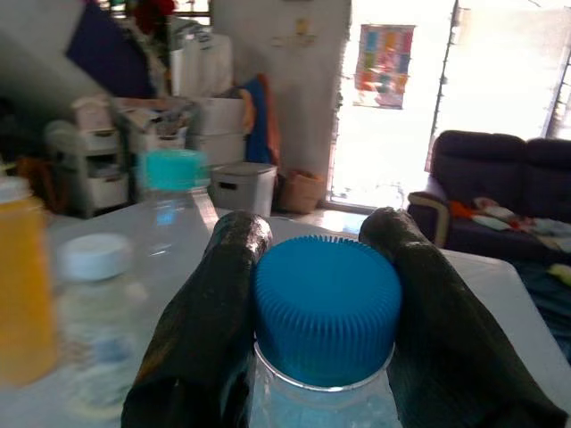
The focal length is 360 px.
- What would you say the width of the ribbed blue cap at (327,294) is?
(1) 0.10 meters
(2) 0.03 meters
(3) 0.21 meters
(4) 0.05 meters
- (2) 0.03 meters
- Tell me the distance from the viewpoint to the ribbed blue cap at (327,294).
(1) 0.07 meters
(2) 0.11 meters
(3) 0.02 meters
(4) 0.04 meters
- (1) 0.07 meters
